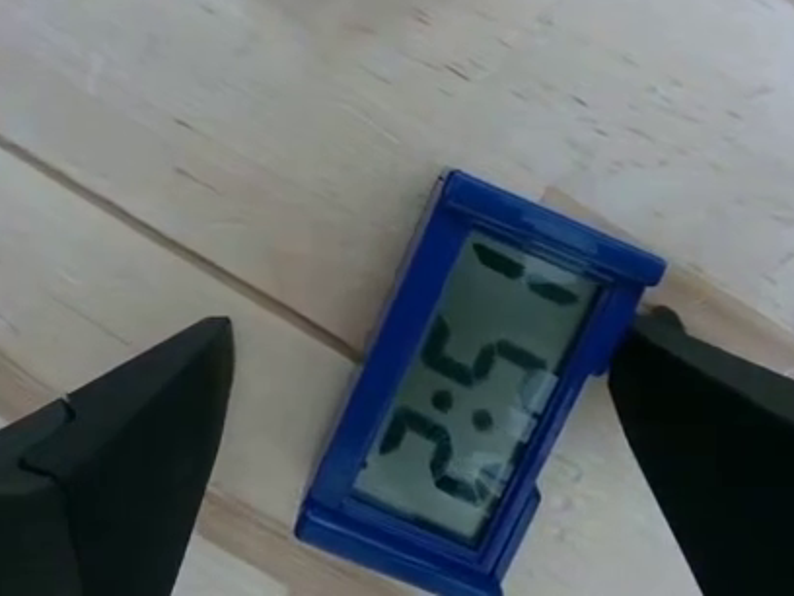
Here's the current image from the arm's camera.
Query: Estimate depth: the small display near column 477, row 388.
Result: 10.0 centimeters from the camera.
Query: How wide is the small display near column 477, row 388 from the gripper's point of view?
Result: My estimate is 2.2 centimeters.
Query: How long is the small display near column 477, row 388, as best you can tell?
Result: Roughly 4.6 centimeters at its longest.
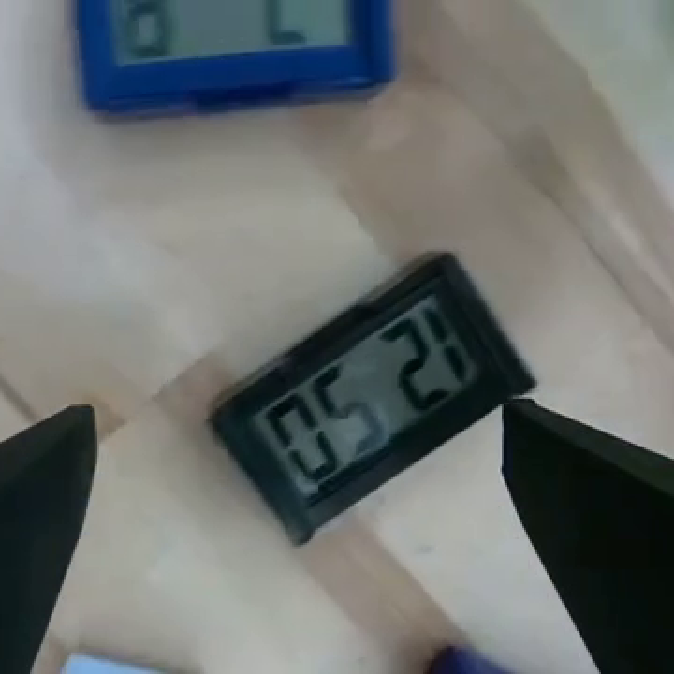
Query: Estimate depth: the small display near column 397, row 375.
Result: 13.1 centimeters from the camera.
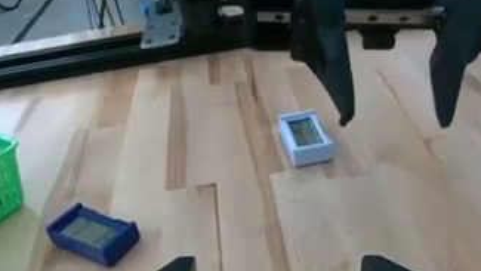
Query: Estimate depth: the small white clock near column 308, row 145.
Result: 39.9 centimeters from the camera.
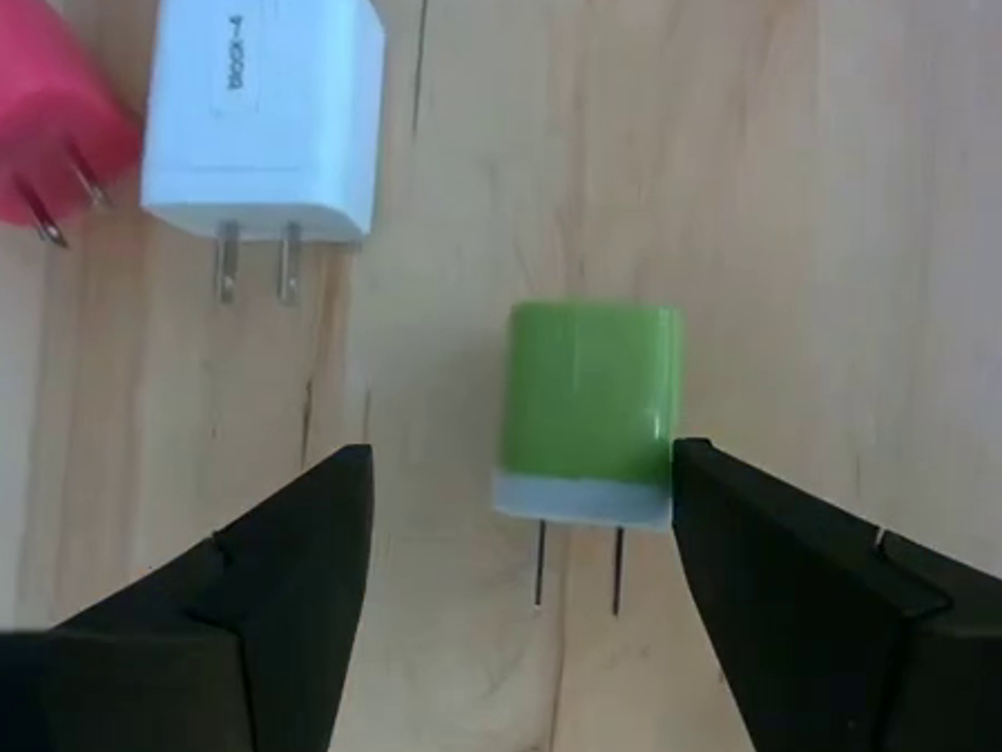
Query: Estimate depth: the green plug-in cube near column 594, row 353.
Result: 12.3 centimeters from the camera.
